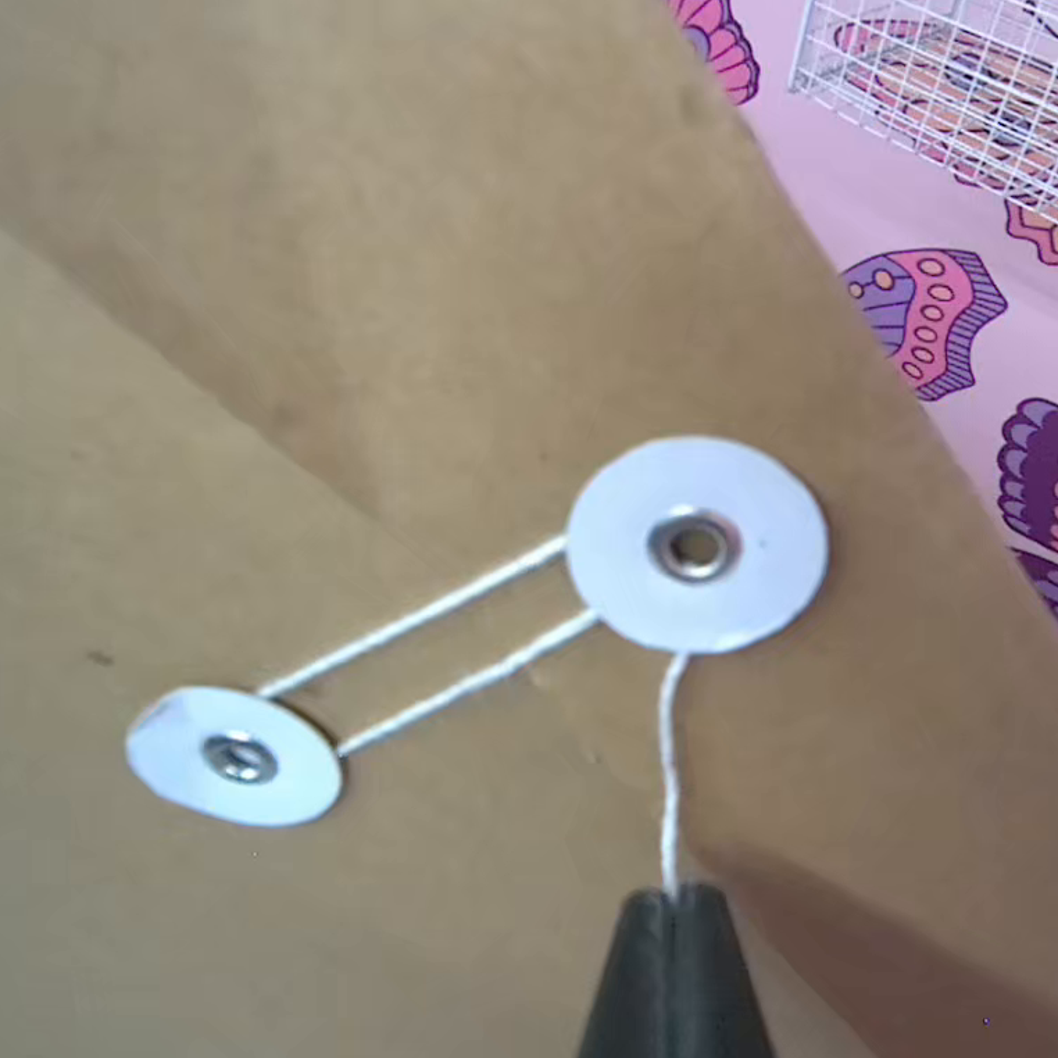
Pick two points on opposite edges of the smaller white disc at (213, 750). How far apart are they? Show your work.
Real size ≈ 2.5 cm
Opposite edges: (133, 727), (342, 787)
Size in pixels = √((342 − 133)² + (787 − 727)²) = 217 px
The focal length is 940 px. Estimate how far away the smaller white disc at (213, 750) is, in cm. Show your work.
Distance = focal length × real size ÷ size in pixels = 940 × 2.5 ÷ 217 = 10.8 cm
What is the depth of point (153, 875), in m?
0.127
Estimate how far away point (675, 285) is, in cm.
7.3
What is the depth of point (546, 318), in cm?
7.5
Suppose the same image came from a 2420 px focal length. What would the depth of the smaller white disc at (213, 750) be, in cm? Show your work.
Distance = focal length × real size ÷ size in pixels = 2420 × 2.5 ÷ 217 = 27.9 cm
